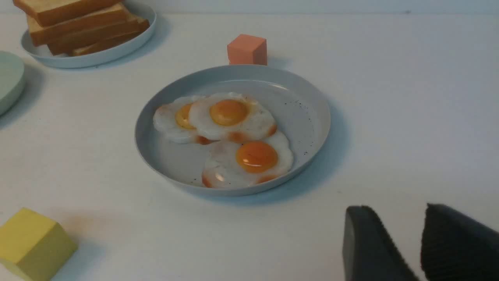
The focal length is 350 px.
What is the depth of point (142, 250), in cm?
26.3
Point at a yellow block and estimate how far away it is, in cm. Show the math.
Location: (33, 244)
Opposite edges: (5, 222), (60, 268)
Apparent size = sqrt((60 - 5)**2 + (268 - 222)**2) = 72 px
Physical size ~ 4.8 cm
Distance from the camera = focal length * physical size / apparent size = 350 * 4.8 / 72 = 23.3 cm
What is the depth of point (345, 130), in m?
0.34
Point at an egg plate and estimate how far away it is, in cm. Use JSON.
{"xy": [303, 109], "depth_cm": 36.8}
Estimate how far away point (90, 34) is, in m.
0.46
